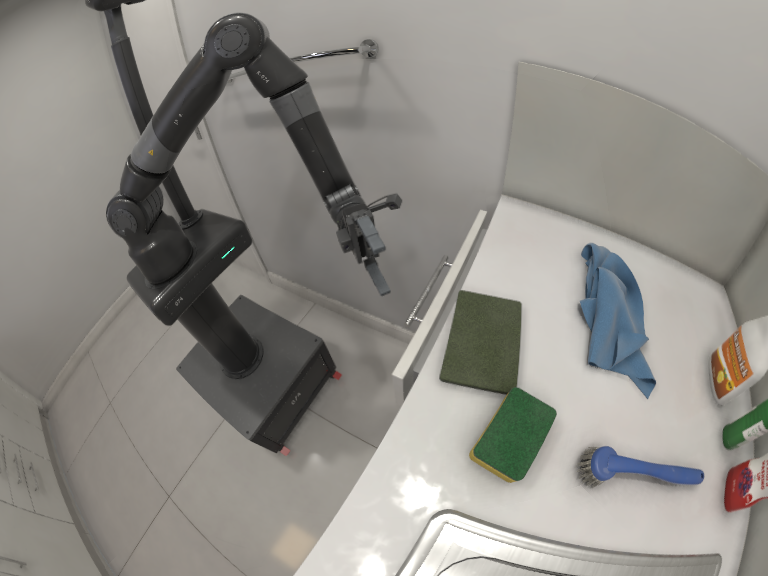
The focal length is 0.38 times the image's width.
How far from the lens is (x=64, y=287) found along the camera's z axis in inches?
45.33

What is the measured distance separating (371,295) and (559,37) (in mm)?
1101

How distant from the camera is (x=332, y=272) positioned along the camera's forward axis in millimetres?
1263

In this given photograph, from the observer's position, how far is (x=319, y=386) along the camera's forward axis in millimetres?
1140

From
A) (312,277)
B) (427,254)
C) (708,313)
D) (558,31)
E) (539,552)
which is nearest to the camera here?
(539,552)

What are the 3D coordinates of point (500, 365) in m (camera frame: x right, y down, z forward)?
(0.148, 0.099, 0.343)

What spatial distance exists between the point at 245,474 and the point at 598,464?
1.257m

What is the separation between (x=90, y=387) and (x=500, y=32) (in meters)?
2.664

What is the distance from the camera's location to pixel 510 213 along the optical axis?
1.866ft

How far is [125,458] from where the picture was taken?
3.052 ft

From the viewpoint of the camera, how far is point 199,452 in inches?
39.82

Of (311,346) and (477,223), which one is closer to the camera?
(477,223)

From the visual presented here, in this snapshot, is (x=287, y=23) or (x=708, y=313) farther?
(x=287, y=23)

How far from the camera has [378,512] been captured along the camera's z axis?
24.7 cm

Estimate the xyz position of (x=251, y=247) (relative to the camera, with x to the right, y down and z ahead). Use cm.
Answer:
(-73.3, -22.4, 149.1)

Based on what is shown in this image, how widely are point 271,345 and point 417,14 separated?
3.673ft

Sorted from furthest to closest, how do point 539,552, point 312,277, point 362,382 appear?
point 312,277 > point 362,382 > point 539,552

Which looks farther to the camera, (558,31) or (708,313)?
(708,313)

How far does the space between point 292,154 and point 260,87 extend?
0.506 metres

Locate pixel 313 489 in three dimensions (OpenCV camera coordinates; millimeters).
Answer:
(-275, 787, 929)

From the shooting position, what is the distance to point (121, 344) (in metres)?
1.433

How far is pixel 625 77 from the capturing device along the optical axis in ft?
0.974

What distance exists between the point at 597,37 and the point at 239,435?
5.590 feet
